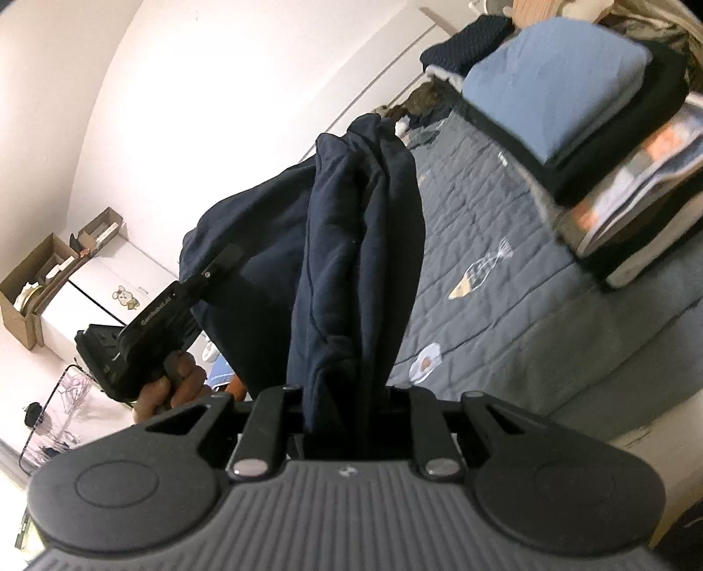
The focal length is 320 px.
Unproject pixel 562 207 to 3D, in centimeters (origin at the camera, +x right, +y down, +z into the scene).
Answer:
(20.5, -8.3, 25.4)

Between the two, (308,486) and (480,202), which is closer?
(308,486)

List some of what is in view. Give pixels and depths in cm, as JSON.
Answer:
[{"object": "light blue folded garment", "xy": [553, 88], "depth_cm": 21.6}]

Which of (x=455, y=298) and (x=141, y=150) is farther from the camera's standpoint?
(x=141, y=150)

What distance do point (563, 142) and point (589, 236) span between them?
0.293 ft

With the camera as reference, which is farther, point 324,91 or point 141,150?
point 141,150

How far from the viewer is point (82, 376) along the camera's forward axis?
1823 mm

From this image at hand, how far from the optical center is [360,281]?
0.342 feet

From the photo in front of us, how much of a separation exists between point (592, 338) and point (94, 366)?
471 mm

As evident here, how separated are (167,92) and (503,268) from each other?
7.722 feet

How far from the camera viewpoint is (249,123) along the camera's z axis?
6.035 ft

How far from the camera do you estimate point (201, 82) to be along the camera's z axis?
1656mm

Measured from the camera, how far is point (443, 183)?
801 mm

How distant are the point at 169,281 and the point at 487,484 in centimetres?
306.3

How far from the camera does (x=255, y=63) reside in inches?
62.30

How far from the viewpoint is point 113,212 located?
2306 mm

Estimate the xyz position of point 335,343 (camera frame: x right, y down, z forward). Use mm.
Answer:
(-4, 15, 96)

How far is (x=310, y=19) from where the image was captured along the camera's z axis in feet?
4.57
